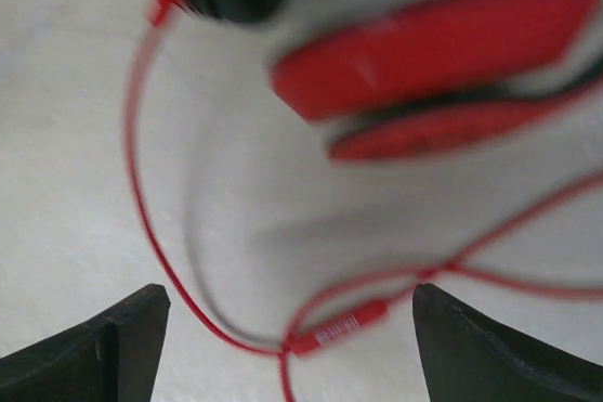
distance left right from fingers to the red headphones near [405, 72]?
A. left 2.6 cm
B. right 2.6 cm
=> B.
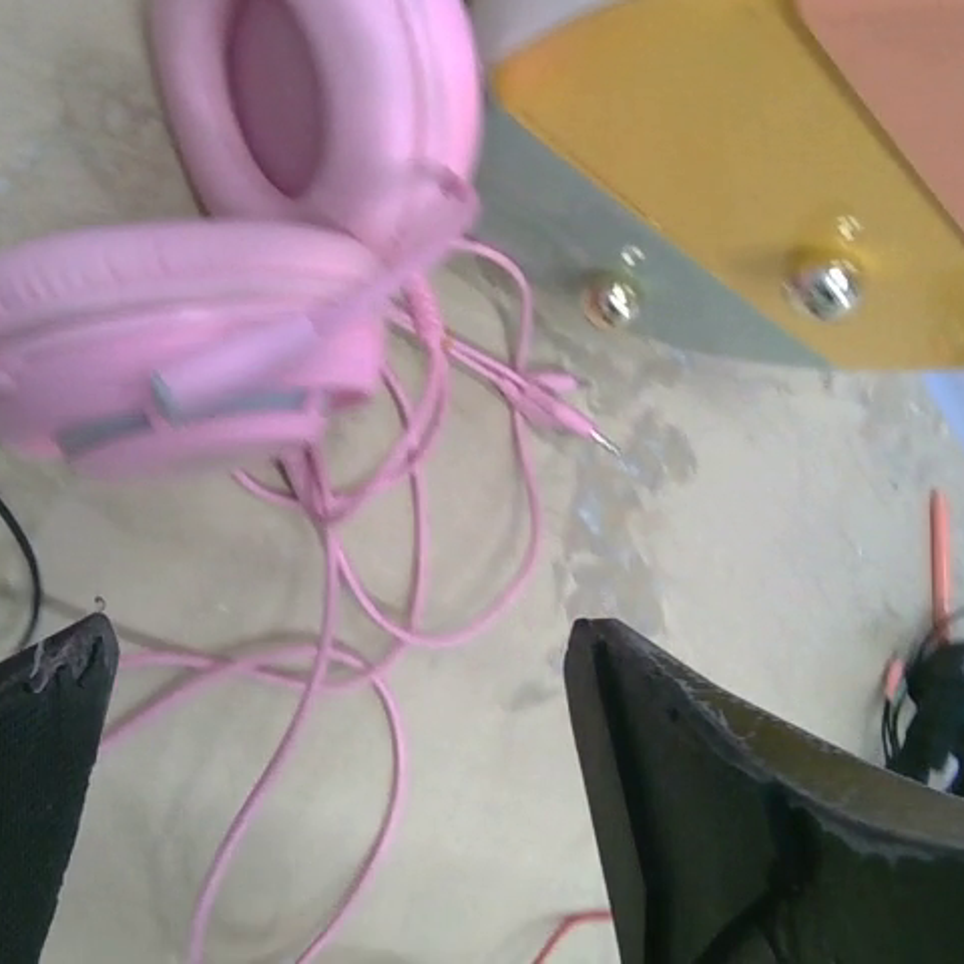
distance left right from fingers to the pink headphones?
A. left 4.0 cm
B. right 4.0 cm
=> A.
